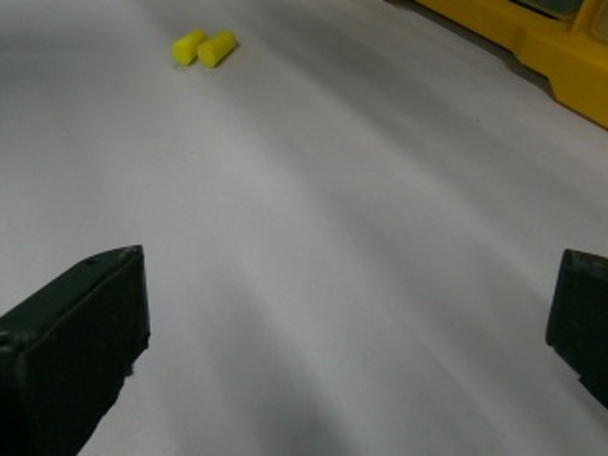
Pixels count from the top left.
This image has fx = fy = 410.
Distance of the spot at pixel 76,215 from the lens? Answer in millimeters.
It's roughly 176 millimetres from the lens.
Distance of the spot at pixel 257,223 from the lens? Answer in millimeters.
It's roughly 165 millimetres from the lens.
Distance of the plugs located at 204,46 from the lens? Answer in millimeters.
It's roughly 226 millimetres from the lens.
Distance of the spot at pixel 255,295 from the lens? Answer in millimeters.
It's roughly 146 millimetres from the lens.
